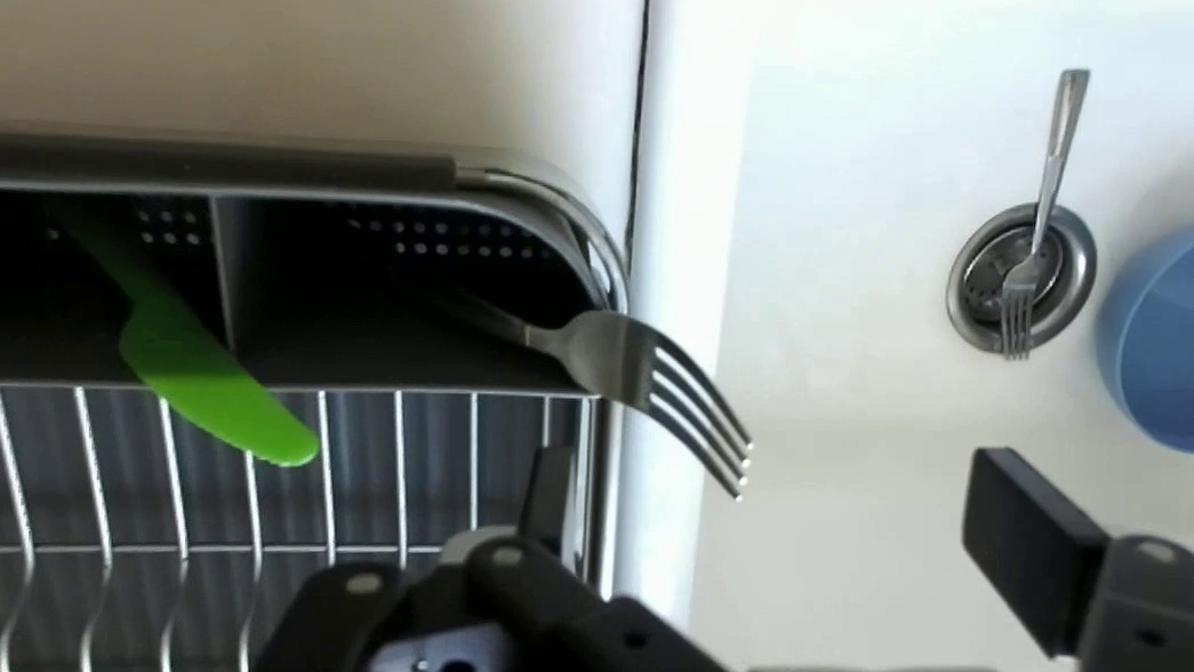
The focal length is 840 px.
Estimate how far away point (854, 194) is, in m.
0.560
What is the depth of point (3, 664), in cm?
33.7
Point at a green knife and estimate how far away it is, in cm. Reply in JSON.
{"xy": [202, 374], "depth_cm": 22.4}
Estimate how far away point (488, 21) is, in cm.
33.9
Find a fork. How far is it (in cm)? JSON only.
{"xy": [614, 356], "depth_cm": 22.3}
